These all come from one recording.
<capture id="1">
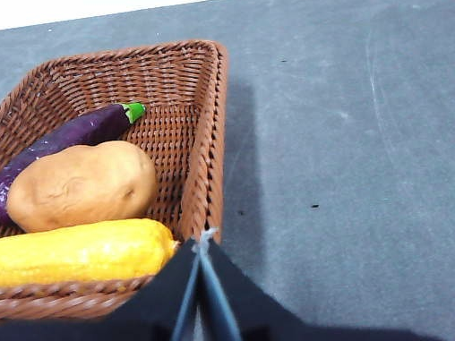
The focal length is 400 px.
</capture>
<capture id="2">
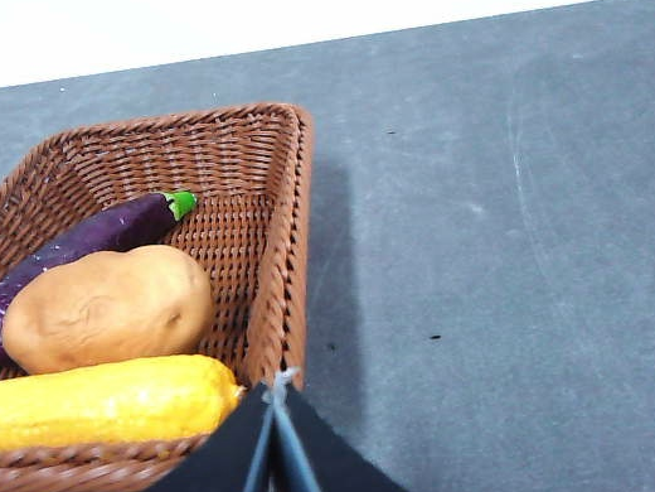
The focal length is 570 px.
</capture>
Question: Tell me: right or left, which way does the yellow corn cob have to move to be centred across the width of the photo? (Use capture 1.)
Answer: Right.

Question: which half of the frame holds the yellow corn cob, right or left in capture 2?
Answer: Left.

